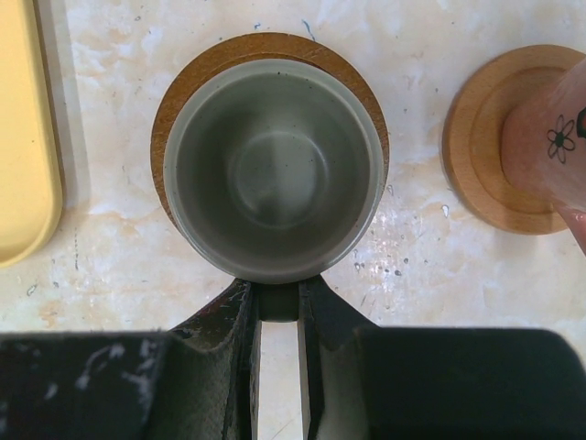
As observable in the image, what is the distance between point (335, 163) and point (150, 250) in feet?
0.34

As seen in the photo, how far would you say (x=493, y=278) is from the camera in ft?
0.60

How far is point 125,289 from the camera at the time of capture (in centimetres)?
18.0

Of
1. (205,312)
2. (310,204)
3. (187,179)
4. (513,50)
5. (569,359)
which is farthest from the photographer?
(513,50)

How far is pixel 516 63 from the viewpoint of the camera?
0.17 meters

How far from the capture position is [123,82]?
0.562 feet

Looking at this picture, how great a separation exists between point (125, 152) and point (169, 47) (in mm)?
55

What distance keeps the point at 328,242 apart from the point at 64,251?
141 millimetres

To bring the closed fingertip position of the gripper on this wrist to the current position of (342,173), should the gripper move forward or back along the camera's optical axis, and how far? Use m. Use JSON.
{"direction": "back", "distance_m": 0.021}

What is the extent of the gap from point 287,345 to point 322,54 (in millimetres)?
141

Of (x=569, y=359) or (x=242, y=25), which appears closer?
(x=569, y=359)

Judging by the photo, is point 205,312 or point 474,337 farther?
point 205,312

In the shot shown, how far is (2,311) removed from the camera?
0.18 metres

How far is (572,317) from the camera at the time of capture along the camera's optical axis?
0.18m

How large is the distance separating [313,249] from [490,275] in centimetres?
11.6

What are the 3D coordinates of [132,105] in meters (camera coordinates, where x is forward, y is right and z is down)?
(0.172, -0.078, -0.057)

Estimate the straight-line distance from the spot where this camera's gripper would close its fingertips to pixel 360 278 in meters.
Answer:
0.05

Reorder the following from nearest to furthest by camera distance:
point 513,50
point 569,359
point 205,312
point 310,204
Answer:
point 569,359 < point 205,312 < point 310,204 < point 513,50

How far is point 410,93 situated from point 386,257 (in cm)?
8.1

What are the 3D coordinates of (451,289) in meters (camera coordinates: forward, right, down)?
(0.182, 0.081, 0.034)

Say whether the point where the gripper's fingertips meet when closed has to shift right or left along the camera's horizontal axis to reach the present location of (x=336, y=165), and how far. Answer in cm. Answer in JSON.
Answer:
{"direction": "right", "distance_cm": 2.0}

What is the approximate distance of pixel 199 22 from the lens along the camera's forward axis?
0.17 meters

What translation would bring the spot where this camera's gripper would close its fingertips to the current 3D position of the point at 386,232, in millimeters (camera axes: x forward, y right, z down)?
(30, 51, -16)

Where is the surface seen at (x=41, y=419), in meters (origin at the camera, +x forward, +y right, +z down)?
(0.029, -0.021, 0.016)

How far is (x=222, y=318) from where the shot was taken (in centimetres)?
9.0

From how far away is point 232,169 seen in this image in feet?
0.46

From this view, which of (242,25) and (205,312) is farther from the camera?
(242,25)
